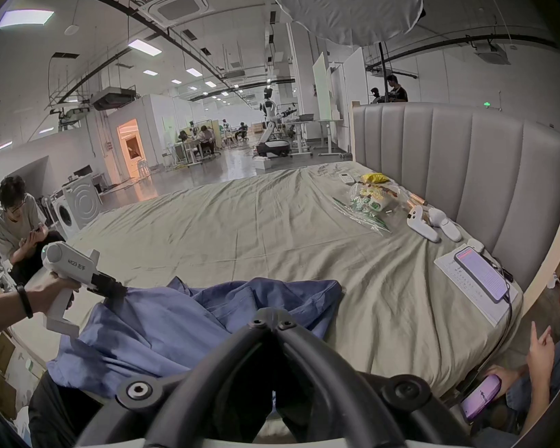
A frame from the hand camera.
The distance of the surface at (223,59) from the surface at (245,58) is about 86 cm.
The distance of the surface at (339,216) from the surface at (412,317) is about 37 cm.
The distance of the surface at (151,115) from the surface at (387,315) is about 808 cm.
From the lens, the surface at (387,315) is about 28 cm away.
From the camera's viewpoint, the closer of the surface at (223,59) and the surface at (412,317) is the surface at (412,317).
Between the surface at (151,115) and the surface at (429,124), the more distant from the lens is the surface at (151,115).
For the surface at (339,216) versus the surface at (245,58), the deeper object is the surface at (245,58).
